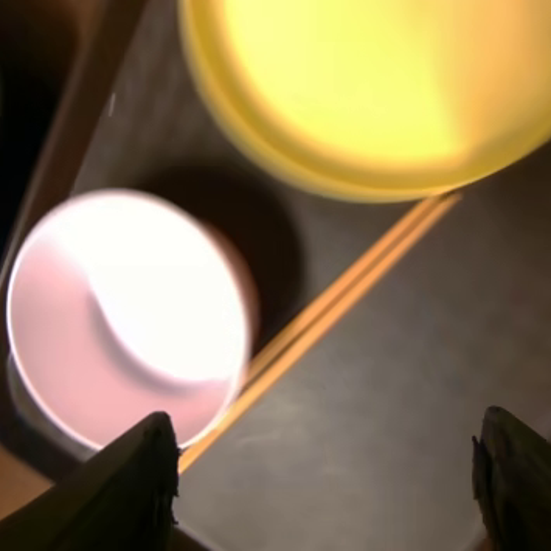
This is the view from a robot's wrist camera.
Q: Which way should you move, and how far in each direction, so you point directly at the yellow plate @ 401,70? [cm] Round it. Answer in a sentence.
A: Move 4 centimeters right and 6 centimeters up to align with the yellow plate @ 401,70.
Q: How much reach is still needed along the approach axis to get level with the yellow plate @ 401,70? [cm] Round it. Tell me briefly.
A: About 17 centimeters.
